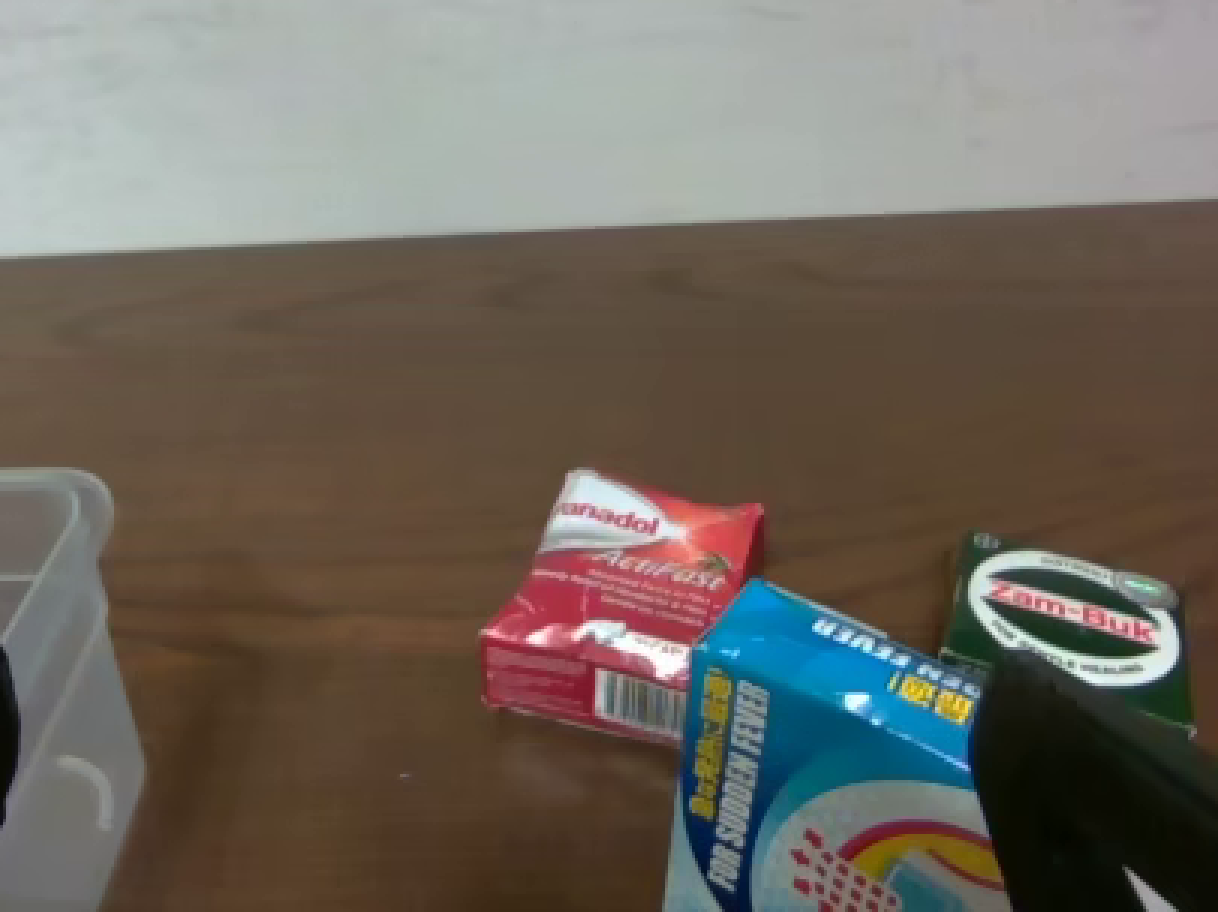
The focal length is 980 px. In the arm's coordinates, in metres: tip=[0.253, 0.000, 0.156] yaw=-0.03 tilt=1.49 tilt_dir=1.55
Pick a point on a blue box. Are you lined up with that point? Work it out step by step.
Blue box: pixel (831, 820)
Where the gripper would land if lowered vertically: below the image
Gap right in the image ≈ 0.054 m
Gap up in the image ≈ 0.052 m
Image right, in the arm's axes = (cos(yaw), sin(yaw)) = (cos(-0.03), sin(-0.03)) = (1.000, -0.030)
Image up, in the arm's axes = (-sin(yaw), cos(yaw)) = (0.030, 1.000)
Move = gap right × image right + gap up × image up = 0.054 × (1.000, -0.030) + 0.052 × (0.030, 1.000) = (0.056, 0.050) m
Target = tip + move = (0.253, 0.000) + (0.056, 0.050) = (0.309, 0.050) m
Distance to move = √(0.056² + 0.050²) = 0.075 m
Lined up (within 0.02 m)? 0.075 ≥ 0.02, so no
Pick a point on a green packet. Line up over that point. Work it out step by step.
Green packet: pixel (1090, 615)
Where the gripper would land if lowered vertically: below the image
Gap right in the image ≈ 0.163 m
Gap up in the image ≈ 0.149 m
Image right, in the arm's axes = (cos(yaw), sin(yaw)) = (cos(-0.03), sin(-0.03)) = (1.000, -0.030)
Image up, in the arm's axes = (-sin(yaw), cos(yaw)) = (0.030, 1.000)
Move = gap right × image right + gap up × image up = 0.163 × (1.000, -0.030) + 0.149 × (0.030, 1.000) = (0.167, 0.144) m
Target = tip + move = (0.253, 0.000) + (0.167, 0.144) = (0.420, 0.144) m
Distance to move = √(0.167² + 0.144²) = 0.221 m
Already lined up (within 0.02 m)? 0.221 ≥ 0.02, so no
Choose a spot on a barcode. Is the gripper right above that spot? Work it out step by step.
Barcode: pixel (636, 702)
Where the gripper would land if lowered vertically: below the image
Gap right in the image ≈ 0.026 m
Gap up in the image ≈ 0.129 m
Image right, in the arm's axes = (cos(yaw), sin(yaw)) = (cos(-0.03), sin(-0.03)) = (1.000, -0.030)
Image up, in the arm's axes = (-sin(yaw), cos(yaw)) = (0.030, 1.000)
Move = gap right × image right + gap up × image up = 0.026 × (1.000, -0.030) + 0.129 × (0.030, 1.000) = (0.030, 0.128) m
Target = tip + move = (0.253, 0.000) + (0.030, 0.128) = (0.283, 0.128) m
Distance to move = √(0.030² + 0.128²) = 0.131 m
Lined up (within 0.02 m)? 0.131 ≥ 0.02, so no
